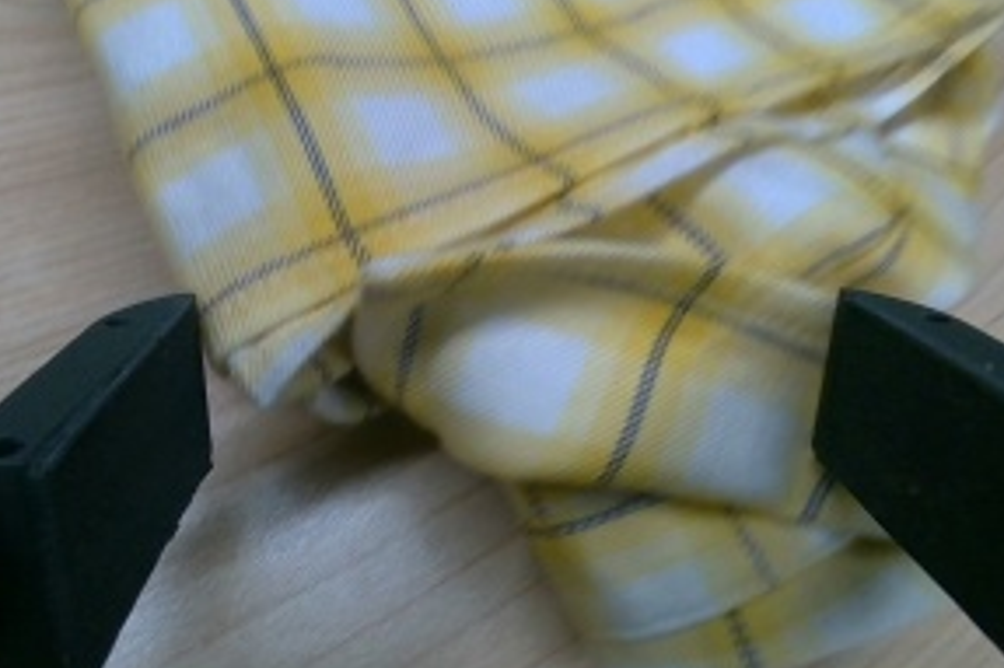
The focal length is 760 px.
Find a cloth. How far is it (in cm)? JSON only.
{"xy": [550, 113], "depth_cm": 11.8}
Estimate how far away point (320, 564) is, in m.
0.113
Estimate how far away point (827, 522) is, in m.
0.085
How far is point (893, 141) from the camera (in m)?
0.126
